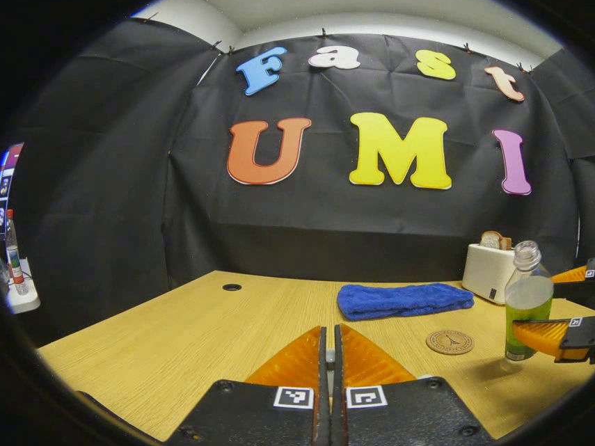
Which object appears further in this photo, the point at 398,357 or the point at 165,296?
the point at 165,296

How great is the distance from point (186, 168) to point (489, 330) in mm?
1006

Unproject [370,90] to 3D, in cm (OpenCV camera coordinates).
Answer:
(23.8, -55.0, 63.9)

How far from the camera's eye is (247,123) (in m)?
0.74

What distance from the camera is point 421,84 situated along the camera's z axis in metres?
0.59

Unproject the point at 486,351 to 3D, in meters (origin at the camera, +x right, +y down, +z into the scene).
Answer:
(0.282, 0.225, 0.190)

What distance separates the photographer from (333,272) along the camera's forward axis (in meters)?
0.64

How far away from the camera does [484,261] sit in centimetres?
40.6

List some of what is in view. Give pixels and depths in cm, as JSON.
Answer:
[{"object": "folded blue towel", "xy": [403, 300], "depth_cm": 38.6}, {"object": "desk", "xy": [175, 341], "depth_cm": 26.7}, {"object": "white toaster", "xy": [490, 272], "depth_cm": 37.3}]

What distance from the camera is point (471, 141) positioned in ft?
1.77

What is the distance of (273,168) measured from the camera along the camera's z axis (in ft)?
2.29

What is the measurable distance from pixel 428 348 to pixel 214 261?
2.285ft

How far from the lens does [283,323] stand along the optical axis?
0.38m

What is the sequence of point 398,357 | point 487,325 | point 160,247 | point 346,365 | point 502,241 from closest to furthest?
1. point 346,365
2. point 398,357
3. point 487,325
4. point 502,241
5. point 160,247

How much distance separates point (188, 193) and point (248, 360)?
0.68 meters

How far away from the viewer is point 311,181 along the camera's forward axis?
2.182 ft

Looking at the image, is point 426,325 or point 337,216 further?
point 337,216

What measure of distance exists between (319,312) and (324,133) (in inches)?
23.60
